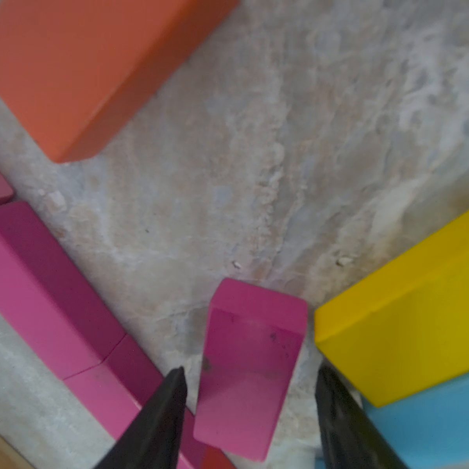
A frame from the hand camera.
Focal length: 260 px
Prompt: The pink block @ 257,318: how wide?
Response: ~2.8 cm

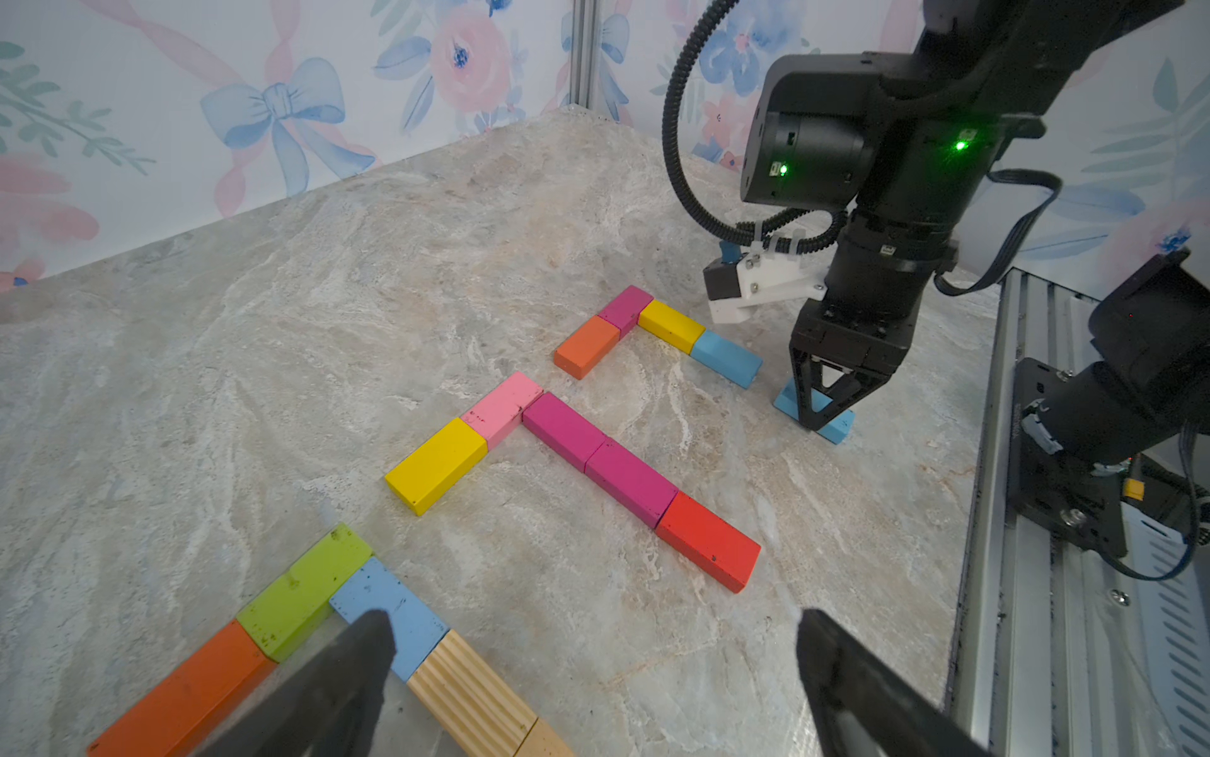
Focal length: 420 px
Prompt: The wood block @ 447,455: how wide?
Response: ~3.3 cm

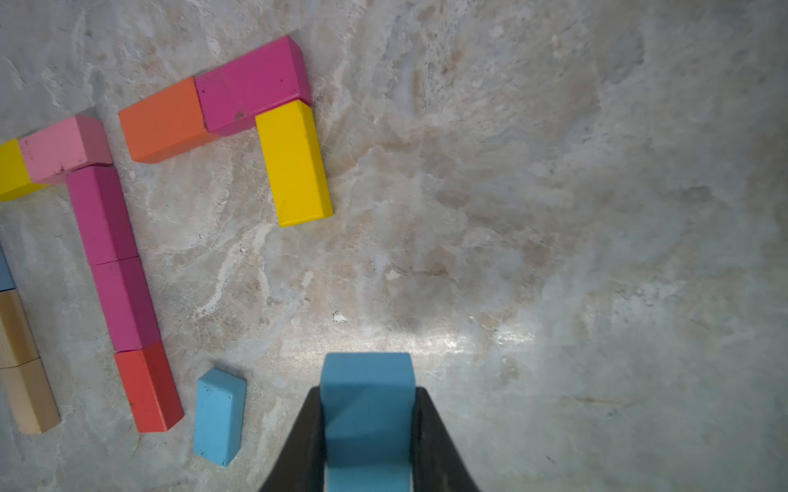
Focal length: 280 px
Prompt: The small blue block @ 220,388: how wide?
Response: ~3.2 cm

